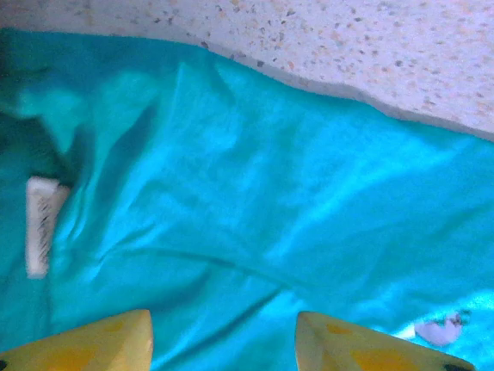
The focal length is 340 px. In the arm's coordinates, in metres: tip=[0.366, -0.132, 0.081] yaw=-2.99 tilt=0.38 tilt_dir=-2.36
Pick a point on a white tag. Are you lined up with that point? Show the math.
White tag: pixel (40, 225)
Spot straight below the gripper: (180, 246)
Error right in the image ≈ -0.057 m
Error up in the image ≈ 0.015 m
Image right, in the arm's axes = (cos(yaw), sin(yaw)) = (cos(-2.99), sin(-2.99)) = (-0.989, -0.151)
Image up, in the arm's axes = (-sin(yaw), cos(yaw)) = (0.151, -0.989)
Move = error right × image right + error up × image up = -0.057 × (-0.989, -0.151) + 0.015 × (0.151, -0.989) = (0.059, -0.006) m
Goal = tip + move = (0.366, -0.132) + (0.059, -0.006) = (0.425, -0.138) m
Length of the move = √(0.059² + (-0.006)²) = 0.059 m
Lined up (within 0.02 m)? 0.059 ≥ 0.02, so no
